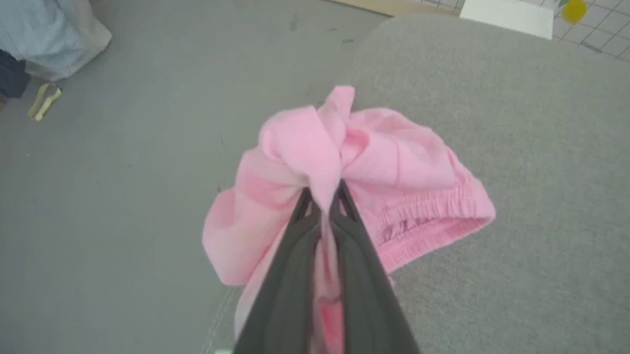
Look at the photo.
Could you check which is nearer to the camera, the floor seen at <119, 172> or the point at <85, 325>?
The point at <85, 325>.
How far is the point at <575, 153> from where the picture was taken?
Approximately 0.183 m.
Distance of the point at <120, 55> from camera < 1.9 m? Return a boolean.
True
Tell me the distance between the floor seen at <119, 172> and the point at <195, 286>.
Approximately 0.387 m.
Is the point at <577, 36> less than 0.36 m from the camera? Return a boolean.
False
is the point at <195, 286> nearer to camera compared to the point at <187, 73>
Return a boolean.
True
